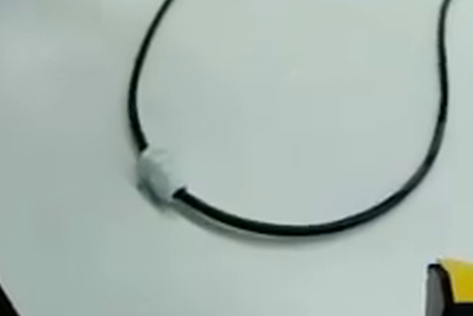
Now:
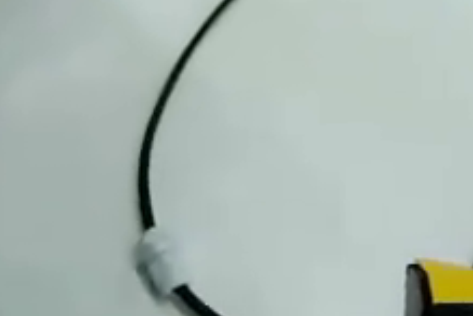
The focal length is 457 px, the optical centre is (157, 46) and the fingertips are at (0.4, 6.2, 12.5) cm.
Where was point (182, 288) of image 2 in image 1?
[181, 192]
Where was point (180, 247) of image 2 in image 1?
[175, 158]
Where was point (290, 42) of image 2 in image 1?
[242, 5]
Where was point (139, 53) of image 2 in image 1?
[110, 32]
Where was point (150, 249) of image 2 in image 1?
[148, 164]
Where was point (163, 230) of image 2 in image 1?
[157, 148]
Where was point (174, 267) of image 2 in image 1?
[172, 175]
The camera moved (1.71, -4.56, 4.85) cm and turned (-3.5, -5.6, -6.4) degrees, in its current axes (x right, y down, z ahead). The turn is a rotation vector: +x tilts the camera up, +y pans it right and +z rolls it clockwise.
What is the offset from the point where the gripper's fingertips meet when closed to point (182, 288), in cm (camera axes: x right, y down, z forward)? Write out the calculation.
Same point in image 1: (181, 192)
Lens distortion: too large to triangulate
Depth ≈ 19.5 cm
Right of the camera ≈ 1.2 cm
Down from the camera ≈ 11.5 cm
From the fingertips = (right, down, depth) - fingertips = (1.2, 11.5, 19.5) - (0.4, 6.2, 12.5) = (0.8, 5.3, 7.0) cm
Between the fingers? no
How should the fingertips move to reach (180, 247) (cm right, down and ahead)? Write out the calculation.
Same point in image 1: (175, 158)
Lens distortion: too large to triangulate
Depth ≈ 22.2 cm
Right of the camera ≈ 1.2 cm
Down from the camera ≈ 10.5 cm
From the fingertips = (right, down, depth) - fingertips = (1.2, 10.5, 22.2) - (0.4, 6.2, 12.5) = (0.8, 4.3, 9.7) cm
Between the fingers? no
